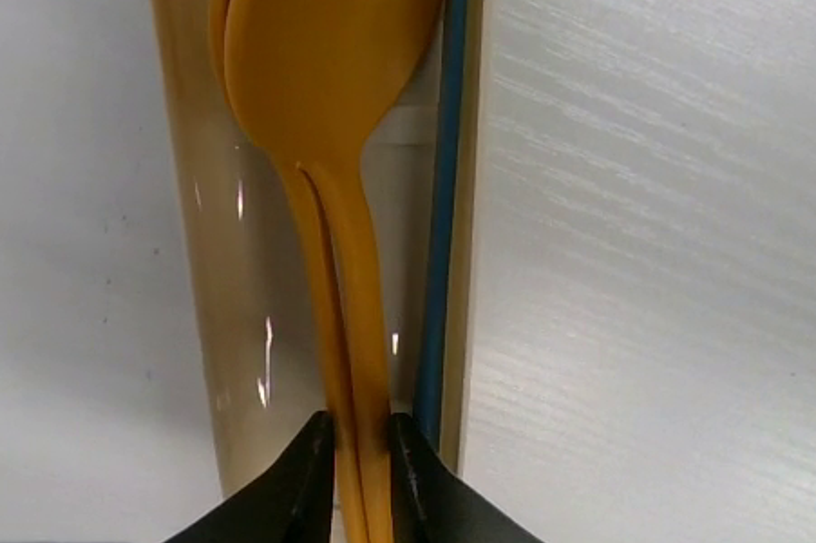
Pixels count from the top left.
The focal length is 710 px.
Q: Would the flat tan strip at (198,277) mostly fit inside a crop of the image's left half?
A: yes
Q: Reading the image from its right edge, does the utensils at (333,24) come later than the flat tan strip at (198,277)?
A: no
